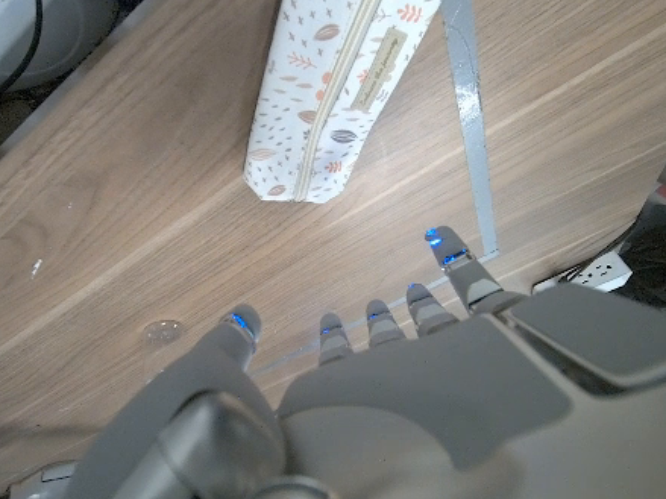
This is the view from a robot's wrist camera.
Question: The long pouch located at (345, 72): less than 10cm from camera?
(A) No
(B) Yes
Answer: (A) No

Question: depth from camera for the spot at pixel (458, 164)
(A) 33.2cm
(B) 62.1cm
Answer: (A) 33.2cm

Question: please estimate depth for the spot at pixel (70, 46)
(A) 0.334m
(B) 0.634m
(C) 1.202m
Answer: (B) 0.634m

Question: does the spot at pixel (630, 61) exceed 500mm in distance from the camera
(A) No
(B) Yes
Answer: (A) No

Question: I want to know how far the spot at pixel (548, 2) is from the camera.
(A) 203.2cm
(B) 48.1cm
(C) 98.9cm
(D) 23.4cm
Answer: (D) 23.4cm

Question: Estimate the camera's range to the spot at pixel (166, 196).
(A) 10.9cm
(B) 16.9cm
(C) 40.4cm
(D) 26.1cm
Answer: (D) 26.1cm

